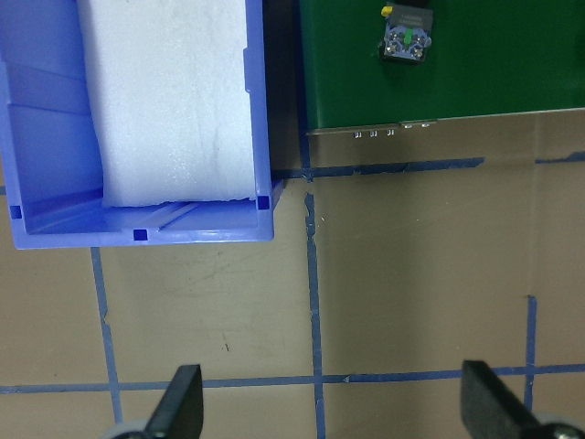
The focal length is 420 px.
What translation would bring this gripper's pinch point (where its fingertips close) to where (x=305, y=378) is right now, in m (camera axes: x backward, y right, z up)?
(-0.332, 0.000, -0.125)

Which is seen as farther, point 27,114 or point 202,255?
point 202,255

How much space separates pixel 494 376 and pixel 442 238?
0.342 metres

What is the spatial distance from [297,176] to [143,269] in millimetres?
201

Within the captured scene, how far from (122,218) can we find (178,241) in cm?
8.3

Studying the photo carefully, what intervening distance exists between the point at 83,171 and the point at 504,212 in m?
0.427

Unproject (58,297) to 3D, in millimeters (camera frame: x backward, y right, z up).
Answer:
(-483, -269, -87)

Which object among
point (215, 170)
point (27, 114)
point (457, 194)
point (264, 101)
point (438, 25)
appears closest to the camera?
point (264, 101)

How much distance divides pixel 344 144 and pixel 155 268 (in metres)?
0.248

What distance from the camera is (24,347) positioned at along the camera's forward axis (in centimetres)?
49.6

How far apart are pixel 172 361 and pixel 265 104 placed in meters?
0.336

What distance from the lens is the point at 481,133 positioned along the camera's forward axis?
43.5cm

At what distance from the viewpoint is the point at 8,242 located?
47.3 centimetres

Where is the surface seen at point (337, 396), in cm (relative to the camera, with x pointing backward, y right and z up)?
(-49.5, 5.0, -20.5)

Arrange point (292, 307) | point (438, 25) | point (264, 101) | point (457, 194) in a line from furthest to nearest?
point (292, 307) → point (457, 194) → point (438, 25) → point (264, 101)

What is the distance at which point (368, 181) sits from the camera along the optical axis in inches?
17.65

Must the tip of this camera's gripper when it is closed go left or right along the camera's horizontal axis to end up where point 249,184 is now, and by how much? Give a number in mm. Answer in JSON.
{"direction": "left", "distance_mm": 57}

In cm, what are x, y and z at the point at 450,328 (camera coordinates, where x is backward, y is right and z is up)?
(-47.6, 17.4, -12.1)

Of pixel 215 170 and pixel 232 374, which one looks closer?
pixel 215 170

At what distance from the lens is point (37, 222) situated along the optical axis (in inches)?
13.25

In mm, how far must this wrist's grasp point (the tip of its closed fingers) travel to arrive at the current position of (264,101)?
202

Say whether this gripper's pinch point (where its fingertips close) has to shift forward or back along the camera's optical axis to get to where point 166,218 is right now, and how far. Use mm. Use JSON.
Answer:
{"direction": "forward", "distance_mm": 197}

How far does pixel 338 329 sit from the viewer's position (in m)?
0.480

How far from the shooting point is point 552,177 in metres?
0.441

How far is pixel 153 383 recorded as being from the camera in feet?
1.640

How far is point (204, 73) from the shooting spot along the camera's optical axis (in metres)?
0.401

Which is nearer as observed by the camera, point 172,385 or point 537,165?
point 172,385
